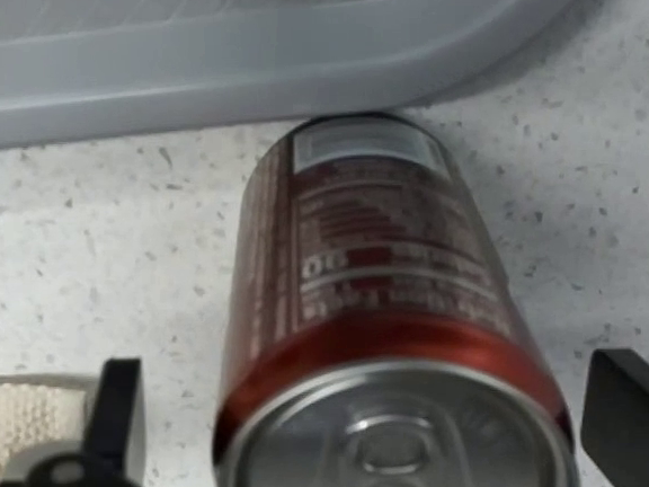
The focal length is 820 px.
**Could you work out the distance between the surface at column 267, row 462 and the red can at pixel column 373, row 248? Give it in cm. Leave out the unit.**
4.2

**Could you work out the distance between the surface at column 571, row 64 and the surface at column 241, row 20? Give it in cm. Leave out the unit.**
7.7

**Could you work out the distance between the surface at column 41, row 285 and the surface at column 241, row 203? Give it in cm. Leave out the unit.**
6.3

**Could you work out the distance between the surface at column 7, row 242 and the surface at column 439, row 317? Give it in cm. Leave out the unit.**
13.8

